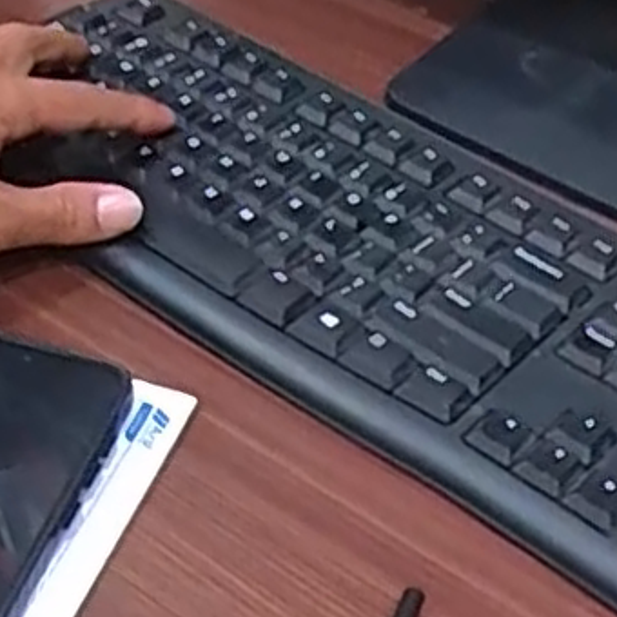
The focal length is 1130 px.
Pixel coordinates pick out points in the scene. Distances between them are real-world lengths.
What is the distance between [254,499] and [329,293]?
3.53 inches

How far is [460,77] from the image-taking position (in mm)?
577

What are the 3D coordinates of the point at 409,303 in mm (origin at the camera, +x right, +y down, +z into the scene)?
(37, -1, 425)

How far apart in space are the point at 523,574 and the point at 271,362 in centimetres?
11.7

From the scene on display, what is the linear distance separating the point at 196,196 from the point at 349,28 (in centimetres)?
19.0

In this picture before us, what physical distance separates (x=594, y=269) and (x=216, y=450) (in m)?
0.165

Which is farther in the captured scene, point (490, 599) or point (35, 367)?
point (35, 367)

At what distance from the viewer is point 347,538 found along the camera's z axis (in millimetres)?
367

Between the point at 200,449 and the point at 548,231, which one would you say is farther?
the point at 548,231

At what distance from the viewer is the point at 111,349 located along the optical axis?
0.420m

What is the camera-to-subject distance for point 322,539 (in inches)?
14.45

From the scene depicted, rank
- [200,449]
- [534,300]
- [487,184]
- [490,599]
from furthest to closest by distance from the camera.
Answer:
[487,184], [534,300], [200,449], [490,599]

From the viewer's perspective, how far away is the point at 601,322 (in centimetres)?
42.4

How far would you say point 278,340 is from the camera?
0.415 m

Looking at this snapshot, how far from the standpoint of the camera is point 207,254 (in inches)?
17.38

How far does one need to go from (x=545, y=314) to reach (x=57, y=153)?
20.3 centimetres

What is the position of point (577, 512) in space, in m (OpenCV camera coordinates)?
(0.086, 0.066, 0.364)

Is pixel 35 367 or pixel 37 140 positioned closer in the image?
pixel 35 367

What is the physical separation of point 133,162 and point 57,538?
0.188m

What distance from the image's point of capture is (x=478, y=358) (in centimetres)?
40.8

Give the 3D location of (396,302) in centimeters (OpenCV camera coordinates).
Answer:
(3.2, -0.2, 42.4)

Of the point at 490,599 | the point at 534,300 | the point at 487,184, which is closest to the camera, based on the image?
the point at 490,599

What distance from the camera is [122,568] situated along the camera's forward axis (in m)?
0.350
